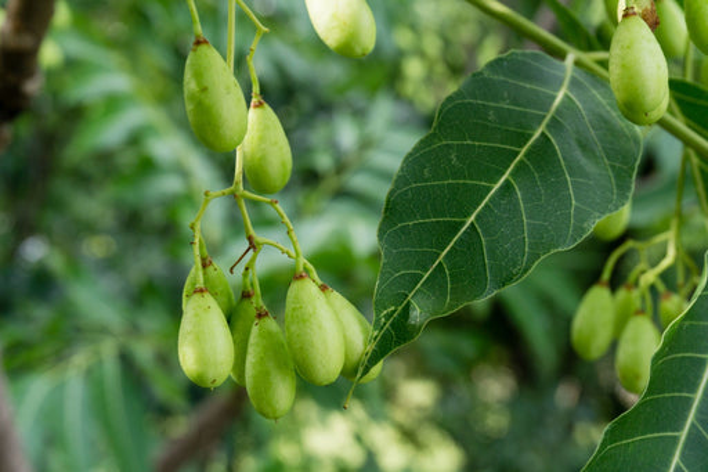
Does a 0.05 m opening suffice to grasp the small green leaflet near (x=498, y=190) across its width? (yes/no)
Yes
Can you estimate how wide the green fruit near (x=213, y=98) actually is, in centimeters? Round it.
1 cm
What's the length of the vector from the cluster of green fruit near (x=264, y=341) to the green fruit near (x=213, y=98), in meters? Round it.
0.04 m
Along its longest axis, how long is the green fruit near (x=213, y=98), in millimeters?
19 mm
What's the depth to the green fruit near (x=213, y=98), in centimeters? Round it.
19 cm
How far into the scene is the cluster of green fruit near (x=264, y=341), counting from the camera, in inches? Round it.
8 in
